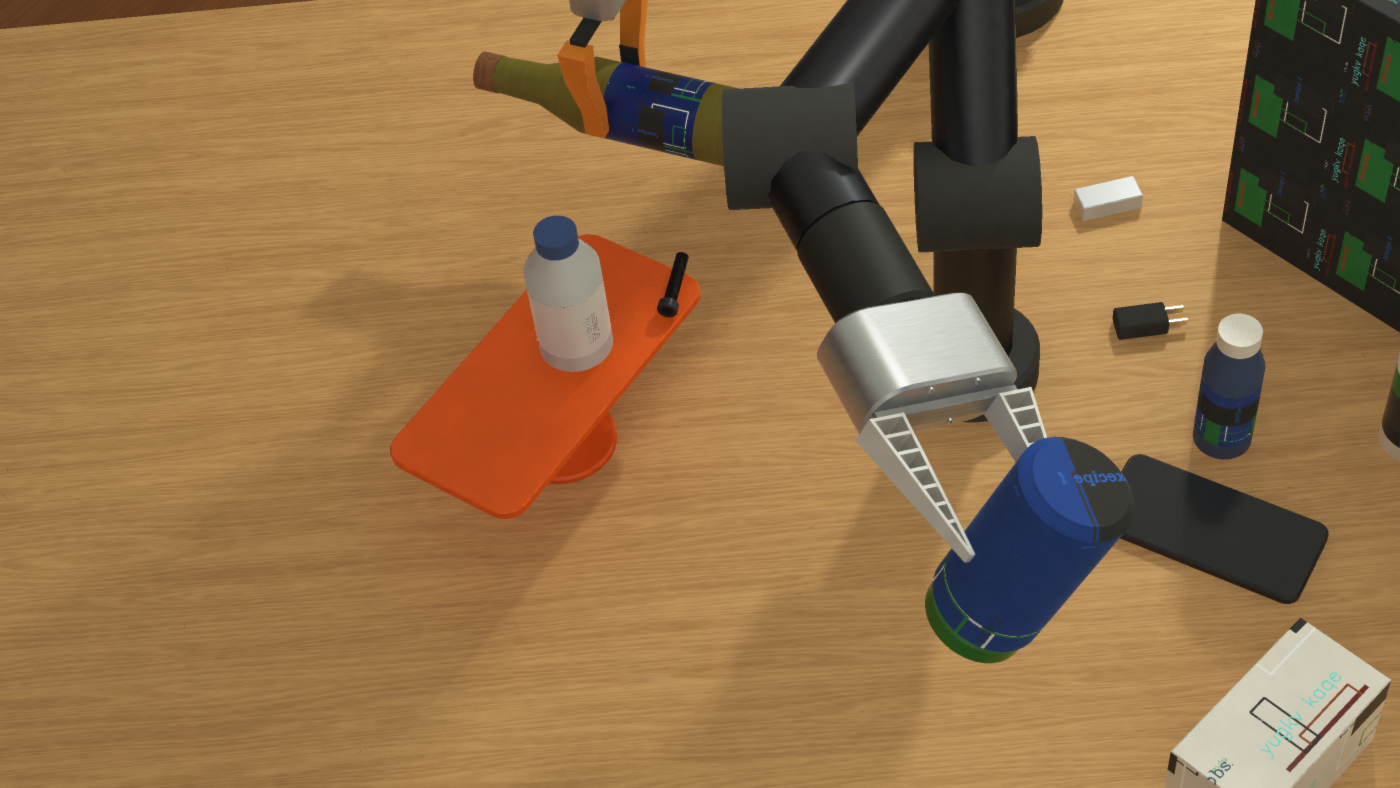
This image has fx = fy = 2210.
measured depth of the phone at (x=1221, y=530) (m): 1.55
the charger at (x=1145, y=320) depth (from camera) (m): 1.67
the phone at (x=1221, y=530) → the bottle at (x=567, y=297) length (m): 0.49
